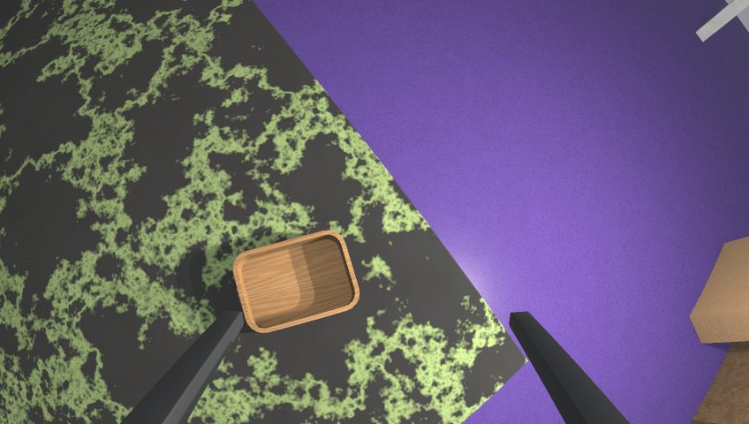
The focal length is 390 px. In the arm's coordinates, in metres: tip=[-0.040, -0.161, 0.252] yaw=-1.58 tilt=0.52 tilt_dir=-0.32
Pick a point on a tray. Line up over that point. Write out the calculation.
Tray: pixel (295, 281)
Going straight down, the gripper lands at: (331, 317)
Gap right in the picture ~ -0.039 m
Gap up in the picture ~ 0.038 m
Picture right, in the arm's axes = (cos(yaw), sin(yaw)) = (cos(-1.58), sin(-1.58)) = (-0.009, -1.000)
Picture up, in the arm's axes = (-sin(yaw), cos(yaw)) = (1.000, -0.009)
Move = gap right * picture right + gap up * picture up = -0.039 * (-0.009, -1.000) + 0.038 * (1.000, -0.009) = (0.038, 0.039) m
New position = tip + move = (-0.040, -0.161) + (0.038, 0.039) = (-0.002, -0.122) m
Distance to move = sqrt(0.038**2 + 0.039**2) = 0.054 m
Already lined up (within 0.02 m)? 0.054 >= 0.02, so no
